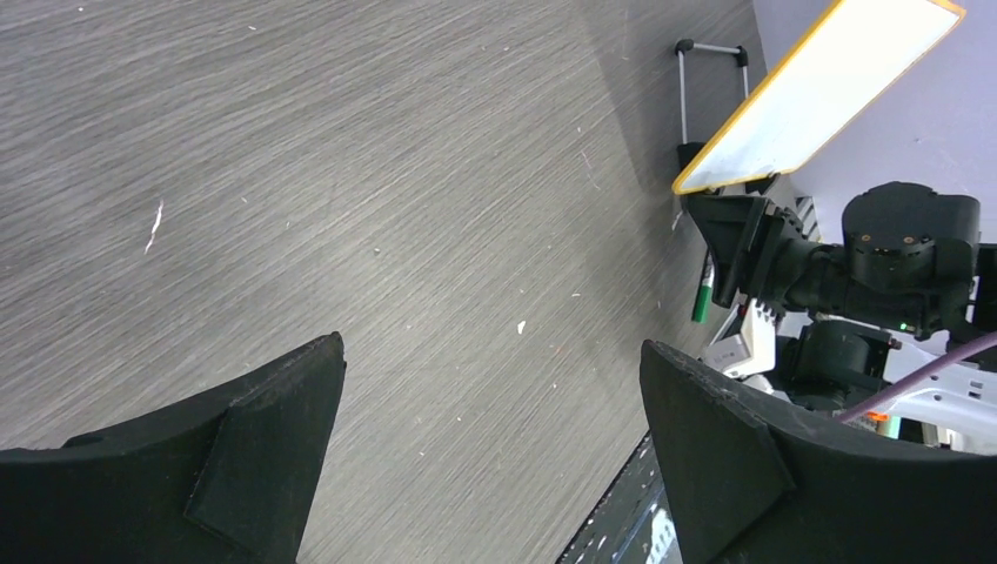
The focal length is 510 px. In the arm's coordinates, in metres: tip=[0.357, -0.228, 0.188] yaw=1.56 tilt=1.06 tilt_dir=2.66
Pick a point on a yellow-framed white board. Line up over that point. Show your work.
Yellow-framed white board: pixel (870, 35)
Spot straight below the gripper: (299, 320)
Error right in the image ≈ 0.387 m
Error up in the image ≈ 0.222 m
Image right, in the arm's axes = (cos(yaw), sin(yaw)) = (cos(1.56), sin(1.56)) = (0.011, 1.000)
Image up, in the arm's axes = (-sin(yaw), cos(yaw)) = (-1.000, 0.011)
Move = error right * image right + error up * image up = 0.387 * (0.011, 1.000) + 0.222 * (-1.000, 0.011) = (-0.218, 0.389) m
Goal = tip + move = (0.357, -0.228) + (-0.218, 0.389) = (0.139, 0.161) m
Length of the move = sqrt((-0.218)^2 + 0.389^2) = 0.446 m
Lined up already (within 0.02 m)? 0.446 >= 0.02, so no
